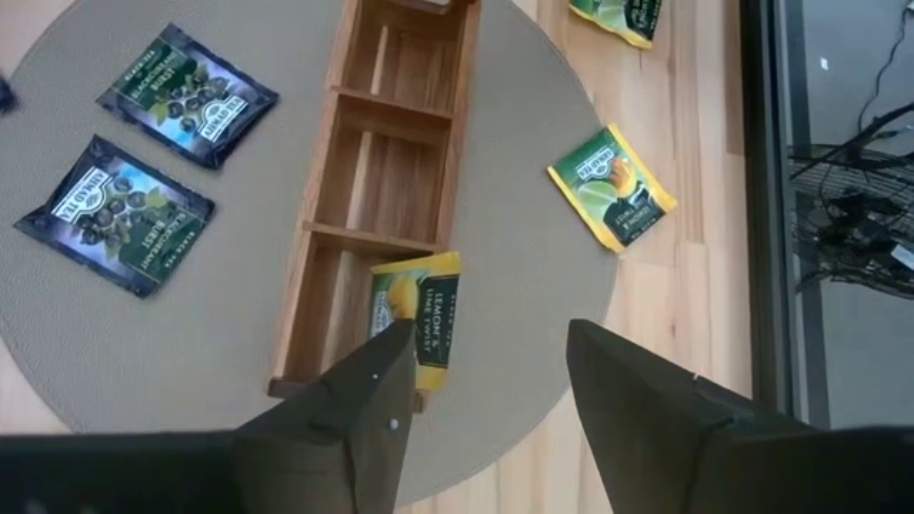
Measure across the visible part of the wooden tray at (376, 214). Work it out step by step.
Real size ≈ 7.7 cm
Opposite edges: (307, 186), (453, 212)
Size in the image = √((453 - 307)² + (212 - 186)²) = 148 px
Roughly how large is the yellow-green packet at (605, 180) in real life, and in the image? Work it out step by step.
Real size ≈ 7.3 cm
Opposite edges: (579, 148), (645, 229)
Size in the image = √((645 - 579)² + (229 - 148)²) = 104 px
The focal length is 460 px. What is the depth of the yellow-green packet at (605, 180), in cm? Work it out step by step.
Depth = focal length · real size / size in the image = 460 · 7.3 / 104 = 32.3 cm
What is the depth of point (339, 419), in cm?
6.1
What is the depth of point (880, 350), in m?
1.400
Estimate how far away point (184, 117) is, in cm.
27.0
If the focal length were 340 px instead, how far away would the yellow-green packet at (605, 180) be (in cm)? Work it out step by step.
Depth = focal length · real size / size in the image = 340 · 7.3 / 104 = 23.9 cm
